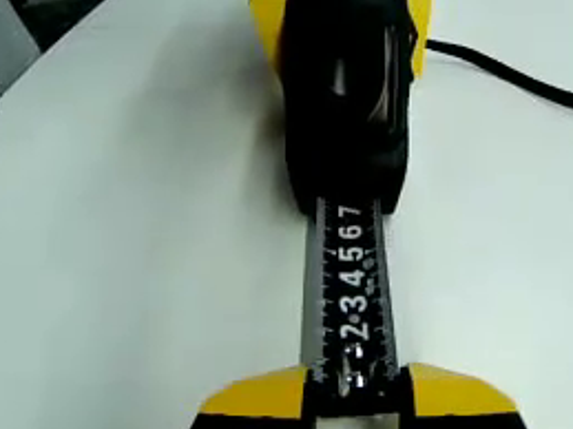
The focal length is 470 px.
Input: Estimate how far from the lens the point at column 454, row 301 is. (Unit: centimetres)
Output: 14.7 cm
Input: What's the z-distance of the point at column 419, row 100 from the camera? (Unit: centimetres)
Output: 23.3 cm
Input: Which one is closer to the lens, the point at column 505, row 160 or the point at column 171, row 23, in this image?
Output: the point at column 505, row 160
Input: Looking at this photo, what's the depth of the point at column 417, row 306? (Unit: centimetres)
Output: 14.8 cm
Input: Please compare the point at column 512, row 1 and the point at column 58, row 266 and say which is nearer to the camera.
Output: the point at column 58, row 266
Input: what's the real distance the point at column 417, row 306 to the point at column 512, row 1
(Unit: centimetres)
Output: 31.5 cm
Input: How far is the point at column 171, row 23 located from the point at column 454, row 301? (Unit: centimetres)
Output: 30.1 cm
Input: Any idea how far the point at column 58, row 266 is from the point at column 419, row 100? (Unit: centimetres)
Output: 19.1 cm
